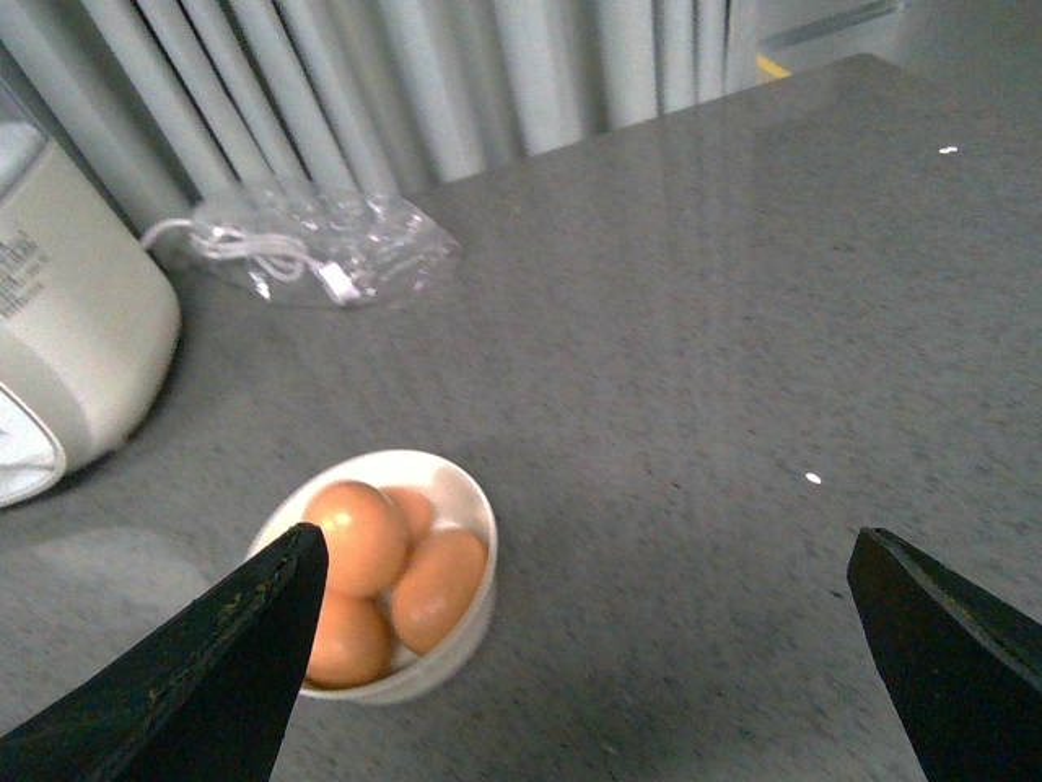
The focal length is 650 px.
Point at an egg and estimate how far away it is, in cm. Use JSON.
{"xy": [435, 590], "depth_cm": 26.9}
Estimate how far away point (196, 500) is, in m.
0.40
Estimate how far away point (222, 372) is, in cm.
48.3
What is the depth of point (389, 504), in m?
0.27
